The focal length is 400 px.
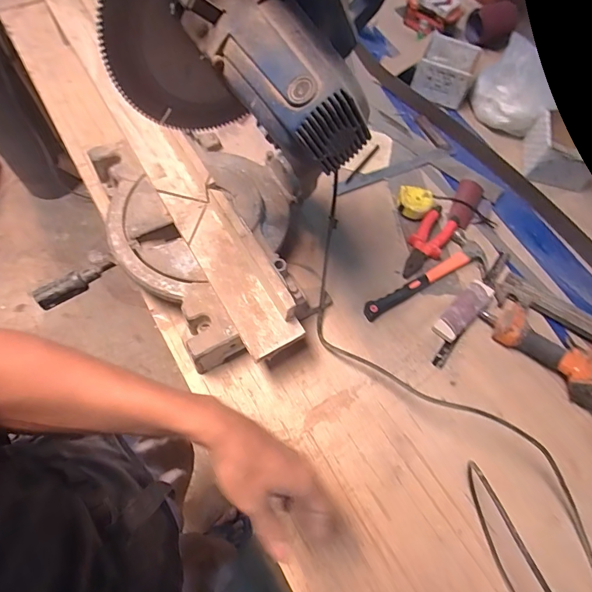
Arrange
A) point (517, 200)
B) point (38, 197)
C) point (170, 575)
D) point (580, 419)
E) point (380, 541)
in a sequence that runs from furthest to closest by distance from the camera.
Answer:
point (38, 197) → point (517, 200) → point (580, 419) → point (380, 541) → point (170, 575)

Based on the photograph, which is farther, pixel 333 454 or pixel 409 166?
pixel 409 166

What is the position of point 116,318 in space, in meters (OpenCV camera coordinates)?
(-0.691, 0.086, 1.538)

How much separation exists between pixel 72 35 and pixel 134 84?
52.1 cm

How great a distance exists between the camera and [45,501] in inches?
13.17

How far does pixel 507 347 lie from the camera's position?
0.681 metres

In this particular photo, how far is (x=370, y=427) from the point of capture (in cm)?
61.4

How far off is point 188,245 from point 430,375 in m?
0.444

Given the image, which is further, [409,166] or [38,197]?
[38,197]

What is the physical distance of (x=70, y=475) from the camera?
404mm

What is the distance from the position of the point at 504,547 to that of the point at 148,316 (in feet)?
4.381

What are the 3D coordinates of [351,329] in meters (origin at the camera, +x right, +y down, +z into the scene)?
(0.094, 0.057, 0.684)

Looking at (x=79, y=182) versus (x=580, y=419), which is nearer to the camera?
(x=580, y=419)

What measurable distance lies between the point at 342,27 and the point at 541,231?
1.989 ft

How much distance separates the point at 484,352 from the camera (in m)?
0.685

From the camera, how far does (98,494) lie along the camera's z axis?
0.409 meters

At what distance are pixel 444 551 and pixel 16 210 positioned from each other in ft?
6.187

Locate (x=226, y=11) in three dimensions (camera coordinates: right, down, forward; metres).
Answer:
(-0.064, -0.262, 0.369)

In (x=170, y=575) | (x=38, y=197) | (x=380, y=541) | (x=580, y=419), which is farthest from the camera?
(x=38, y=197)

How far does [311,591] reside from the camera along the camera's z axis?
20.34 inches

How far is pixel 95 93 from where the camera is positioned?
798 mm

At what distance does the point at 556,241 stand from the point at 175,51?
764 millimetres

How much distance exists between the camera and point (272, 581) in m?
1.117
